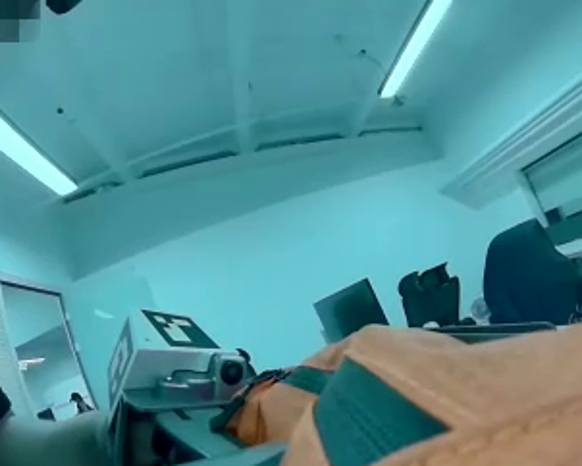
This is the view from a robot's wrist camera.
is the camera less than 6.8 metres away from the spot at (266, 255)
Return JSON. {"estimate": true}
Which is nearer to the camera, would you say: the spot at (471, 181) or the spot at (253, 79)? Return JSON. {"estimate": "spot at (253, 79)"}
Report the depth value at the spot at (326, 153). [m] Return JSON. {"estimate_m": 3.75}
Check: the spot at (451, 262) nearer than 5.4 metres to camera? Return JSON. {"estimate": true}
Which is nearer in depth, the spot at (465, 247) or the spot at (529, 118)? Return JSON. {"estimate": "spot at (529, 118)"}
